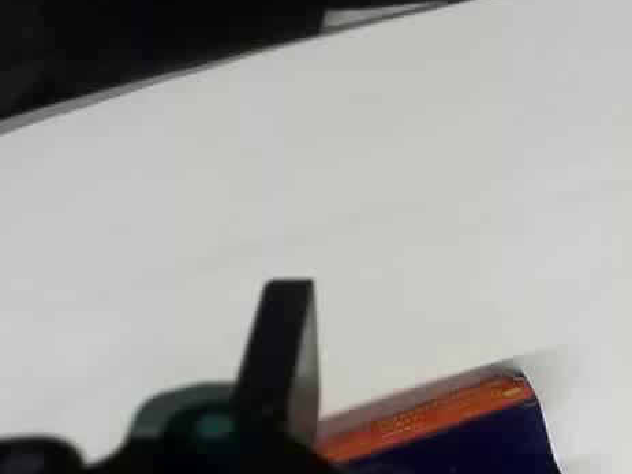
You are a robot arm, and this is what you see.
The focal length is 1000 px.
what's the gap in depth from the point at column 359, row 383 to the point at column 4, row 51
I need it in cm. Answer: Depth difference is 82.1 centimetres.
is the point at column 124, row 227 further away than 32 centimetres from cam Answer: Yes
Camera-to-point at column 605, row 309 range in cm? Answer: Roughly 50.4 centimetres.
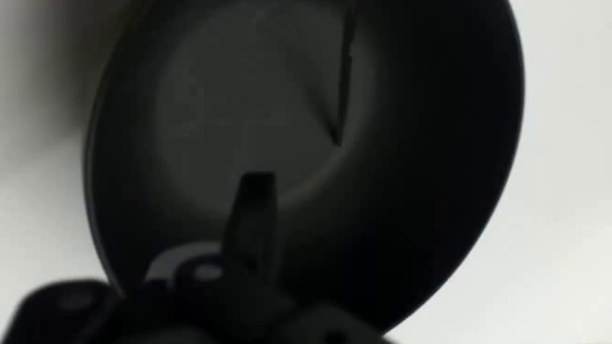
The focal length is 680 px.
what's the gap in depth from the point at column 231, row 331 to the point at column 515, row 290
I need it in cm. Answer: Depth difference is 30.3 centimetres.
is the point at column 459, row 183 further away than 30 centimetres from cam Answer: No
Camera-to-point at column 245, row 6 range in cm? Answer: Roughly 23.1 centimetres.
